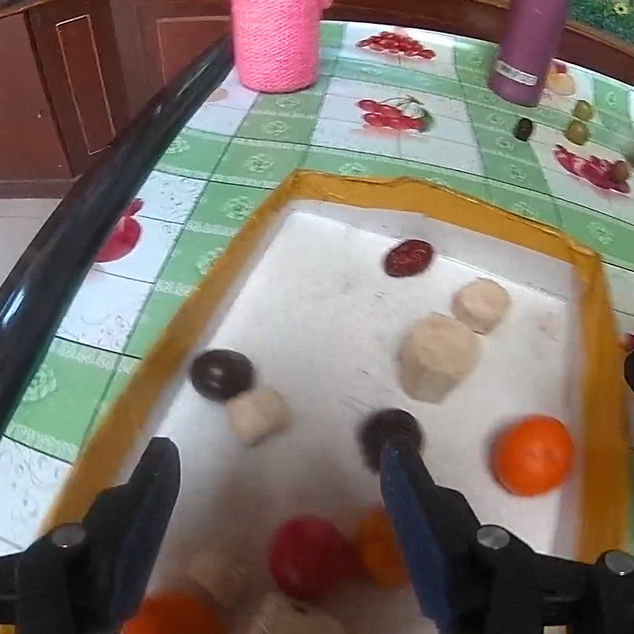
Query: will need to grip the dark round fruit located at (220,375), how wide is it
(Unit: centimeters)
Result: About 2.6 cm, judging by the image.
Query: Depth-wise, which is further back, the dark round fruit located at (220,375) or the purple bottle located at (517,67)?
Result: The purple bottle is further.
Query: depth of the orange fruit located at (534,452)
(Unit: centimeters)
Result: 15.7 cm, roughly.
